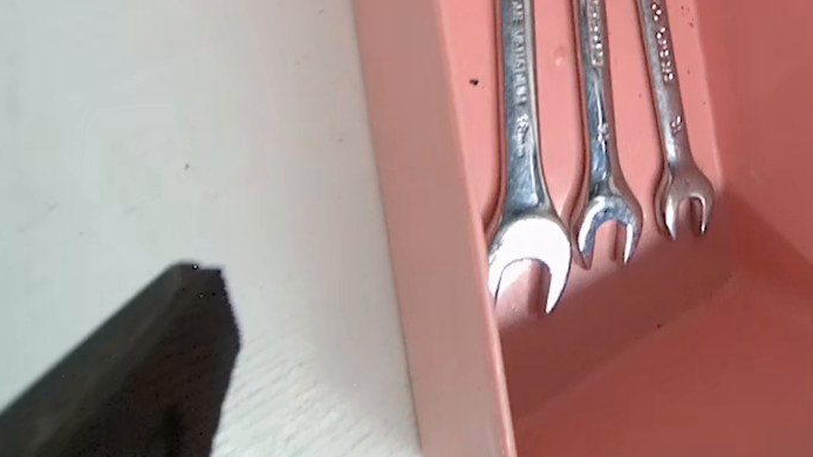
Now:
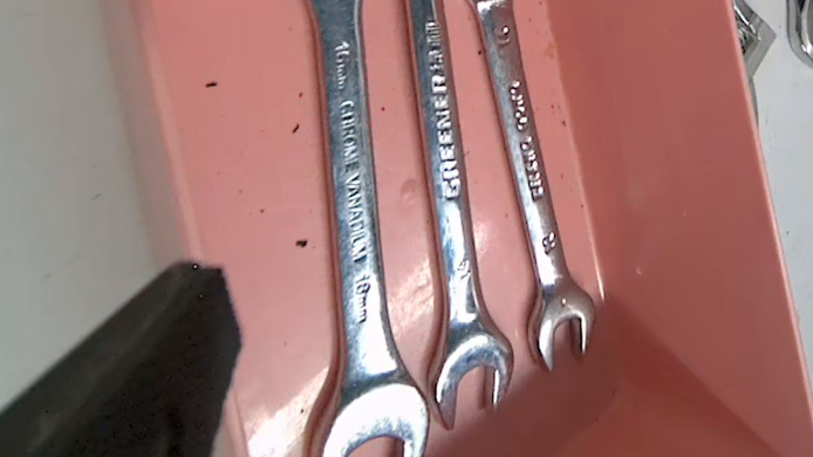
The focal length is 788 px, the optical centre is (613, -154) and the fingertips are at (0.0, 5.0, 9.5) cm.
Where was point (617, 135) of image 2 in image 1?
[743, 36]
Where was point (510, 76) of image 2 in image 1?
out of view
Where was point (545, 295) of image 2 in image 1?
[671, 173]
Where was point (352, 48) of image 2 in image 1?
out of view
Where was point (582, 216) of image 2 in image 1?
[705, 111]
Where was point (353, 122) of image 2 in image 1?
out of view
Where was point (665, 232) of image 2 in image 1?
[786, 126]
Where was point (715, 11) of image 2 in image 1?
out of view
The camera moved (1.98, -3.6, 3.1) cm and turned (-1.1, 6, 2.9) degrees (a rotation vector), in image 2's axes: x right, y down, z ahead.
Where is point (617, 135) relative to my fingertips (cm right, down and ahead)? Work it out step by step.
In image 1: (743, 36)
Lens distortion: small
Corrected for the turn = (743, 36) rotated by (1.1, -6, -2.9) degrees = (668, 13)
Disparity in y = 13 − 135 = -122 px
Pixels from centre = 13 − (-154) = 167 px
Depth = (focal length × move down − pixels from centre × move ahead) / disparity = (788 × (-3.6) − 167 × 3.1) / (-122) = (-2836.8 − 517.7) / (-122) = -3354.5 / (-122) = 27.5 cm
Right of the camera ≈ 0.1 cm
Down from the camera ≈ 9.4 cm
From the fingertips = (right, down, depth) − fingertips = (0.1, 9.4, 27.5) − (0.0, 5.0, 9.5) = (0.1, 4.4, 18.0) cm
Is that point where the fingertips would close? no
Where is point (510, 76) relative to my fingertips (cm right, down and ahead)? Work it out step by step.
In image 1: out of view, so can't triangulate
Depth ≈ 27.8 cm
Right of the camera ≈ -3.7 cm
Down from the camera ≈ 7.6 cm
From the fingertips = (right, down, depth) − fingertips = (-3.7, 7.6, 27.8) − (0.0, 5.0, 9.5) = (-3.7, 2.6, 18.3) cm
Is that point where the fingertips would close? no
